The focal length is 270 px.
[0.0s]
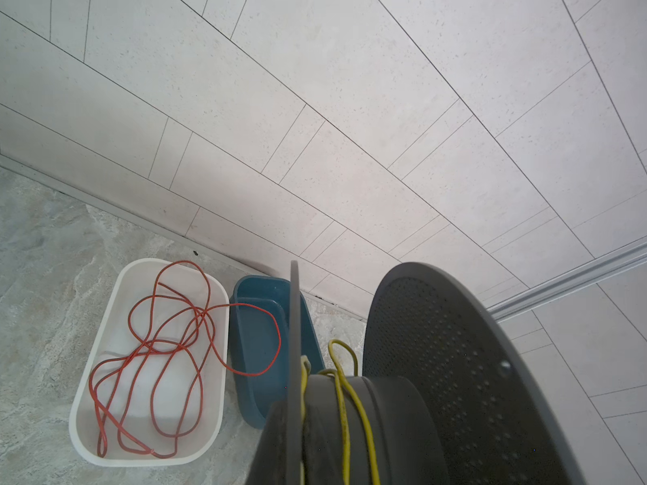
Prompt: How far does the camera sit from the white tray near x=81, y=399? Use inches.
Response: 9.4 inches

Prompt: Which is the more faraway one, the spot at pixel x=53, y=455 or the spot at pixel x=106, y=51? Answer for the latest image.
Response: The spot at pixel x=106, y=51

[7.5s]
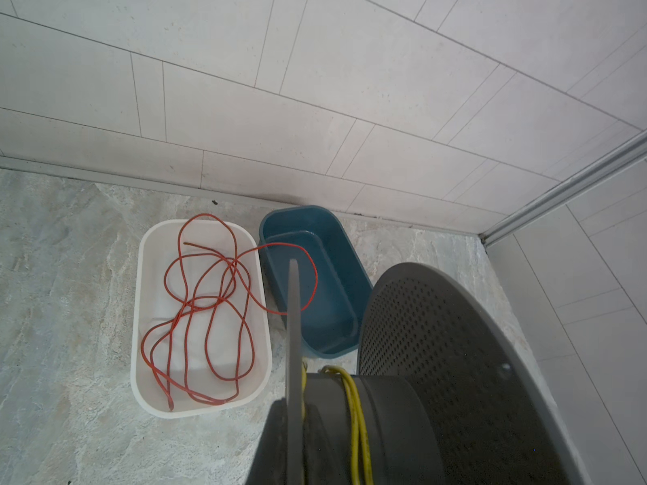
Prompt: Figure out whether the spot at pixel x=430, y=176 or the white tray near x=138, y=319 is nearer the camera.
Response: The white tray near x=138, y=319

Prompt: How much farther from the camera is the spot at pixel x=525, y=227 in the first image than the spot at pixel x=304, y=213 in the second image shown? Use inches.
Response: 4.3 inches

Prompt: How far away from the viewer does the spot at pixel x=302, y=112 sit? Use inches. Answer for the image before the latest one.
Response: 16.3 inches

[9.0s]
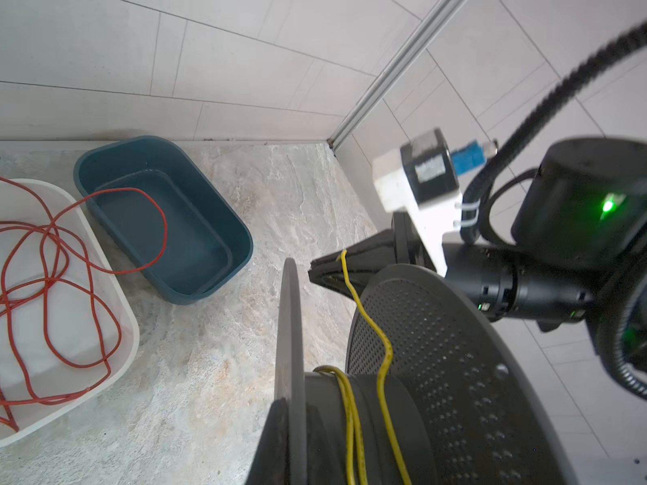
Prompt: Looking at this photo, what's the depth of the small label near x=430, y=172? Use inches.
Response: 6.8 inches

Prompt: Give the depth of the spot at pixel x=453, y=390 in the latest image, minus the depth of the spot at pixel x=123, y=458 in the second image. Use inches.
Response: -6.7 inches

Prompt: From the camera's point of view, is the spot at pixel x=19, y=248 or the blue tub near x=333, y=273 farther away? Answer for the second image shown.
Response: The blue tub near x=333, y=273

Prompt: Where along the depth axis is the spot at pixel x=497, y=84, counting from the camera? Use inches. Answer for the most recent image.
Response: 25.4 inches

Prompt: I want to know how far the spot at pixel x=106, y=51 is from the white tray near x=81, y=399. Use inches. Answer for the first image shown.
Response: 15.5 inches

